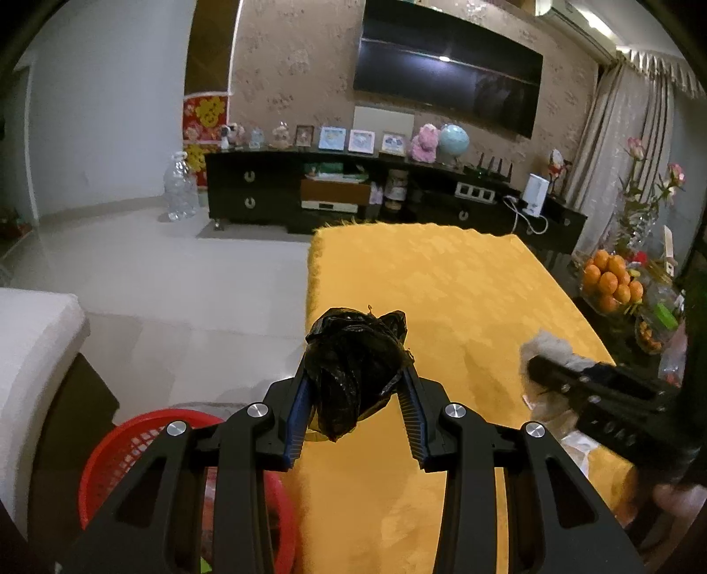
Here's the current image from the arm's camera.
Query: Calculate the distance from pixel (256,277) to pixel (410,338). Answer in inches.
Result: Just about 34.2 inches.
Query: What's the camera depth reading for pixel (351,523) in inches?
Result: Around 6.2 inches.
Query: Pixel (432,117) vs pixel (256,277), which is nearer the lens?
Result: Pixel (256,277) is in front.
